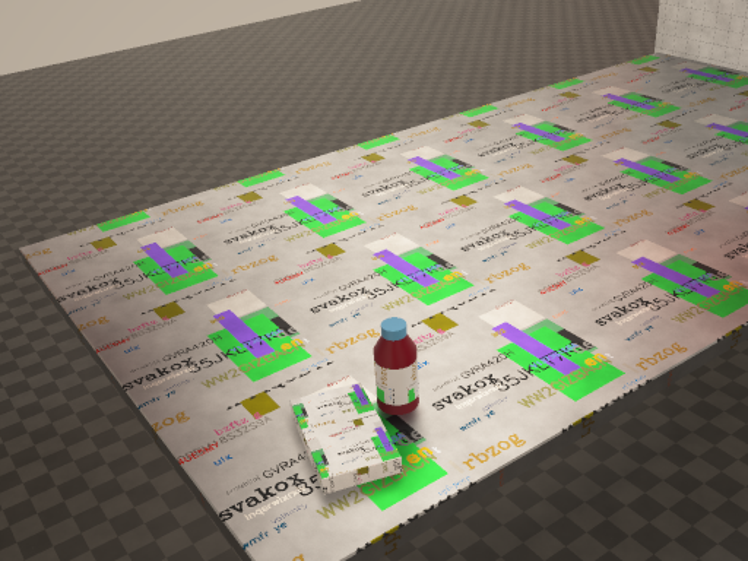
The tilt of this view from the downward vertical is 60 deg.
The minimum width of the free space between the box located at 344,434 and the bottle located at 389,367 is 13 millimeters.
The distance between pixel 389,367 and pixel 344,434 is 93 millimeters.
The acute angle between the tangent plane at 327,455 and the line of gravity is 90 deg.
